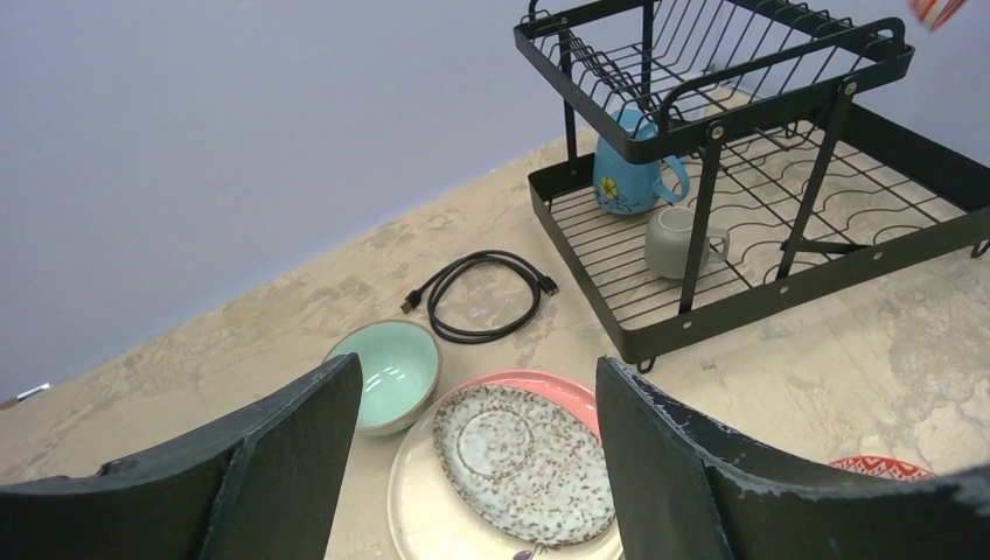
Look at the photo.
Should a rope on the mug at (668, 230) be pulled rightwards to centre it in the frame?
No
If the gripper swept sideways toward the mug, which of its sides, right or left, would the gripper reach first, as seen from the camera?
Left
